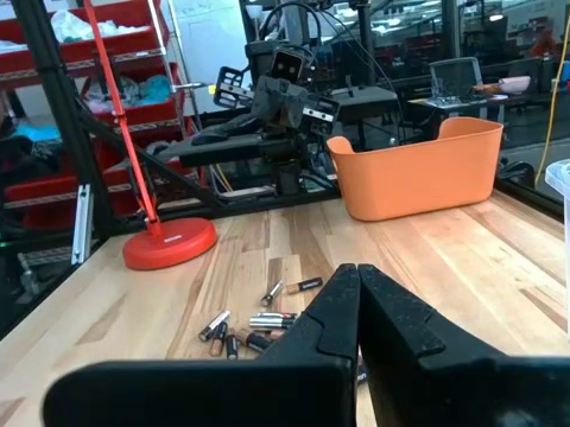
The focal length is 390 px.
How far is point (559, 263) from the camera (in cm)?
42.9
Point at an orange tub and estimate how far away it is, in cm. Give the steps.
Position in the image: (424, 177)
Edge pixels: (340, 181), (497, 155)
Apparent size = √((497 - 340)² + (181 - 155)²) = 159 px
Actual size ≈ 24.4 cm
Distance = focal length × actual size / apparent size = 390 × 24.4 / 159 = 59.8 cm
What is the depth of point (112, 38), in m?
2.00
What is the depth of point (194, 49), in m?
2.49
